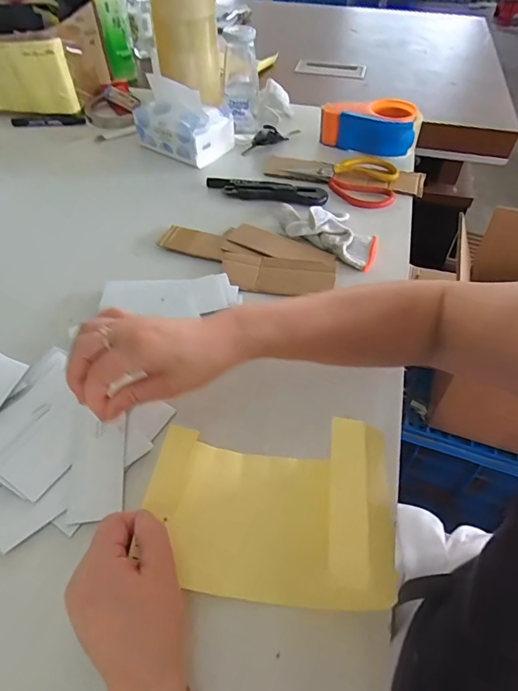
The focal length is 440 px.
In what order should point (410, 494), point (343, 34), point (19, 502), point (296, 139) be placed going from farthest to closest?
point (343, 34)
point (410, 494)
point (296, 139)
point (19, 502)

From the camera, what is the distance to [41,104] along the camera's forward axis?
78.8 cm

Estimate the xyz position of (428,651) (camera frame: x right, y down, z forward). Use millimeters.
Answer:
(132, 238, 340)

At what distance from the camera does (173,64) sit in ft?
2.672

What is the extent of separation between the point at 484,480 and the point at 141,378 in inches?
29.93

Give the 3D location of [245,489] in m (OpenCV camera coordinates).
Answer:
(-0.011, 0.123, 0.371)

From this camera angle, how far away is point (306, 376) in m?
0.447

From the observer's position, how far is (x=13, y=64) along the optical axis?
734 mm

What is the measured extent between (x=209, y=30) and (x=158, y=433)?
730 mm

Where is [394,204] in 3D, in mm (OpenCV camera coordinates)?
(200, -208, 641)

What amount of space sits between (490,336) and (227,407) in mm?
242

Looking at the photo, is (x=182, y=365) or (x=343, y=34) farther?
(x=343, y=34)

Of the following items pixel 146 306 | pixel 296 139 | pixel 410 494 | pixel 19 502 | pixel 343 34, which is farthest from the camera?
pixel 343 34

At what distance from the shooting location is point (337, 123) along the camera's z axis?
71.7 centimetres

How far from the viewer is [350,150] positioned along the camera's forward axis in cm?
74.3

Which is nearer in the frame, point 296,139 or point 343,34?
point 296,139

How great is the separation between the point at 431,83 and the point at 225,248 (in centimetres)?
72.5

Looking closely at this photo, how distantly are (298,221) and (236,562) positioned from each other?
42.3 centimetres

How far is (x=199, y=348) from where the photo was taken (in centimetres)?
33.2

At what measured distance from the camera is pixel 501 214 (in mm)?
733

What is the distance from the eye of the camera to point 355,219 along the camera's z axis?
2.038 ft

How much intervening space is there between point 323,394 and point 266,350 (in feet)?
0.382

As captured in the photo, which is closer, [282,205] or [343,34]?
[282,205]
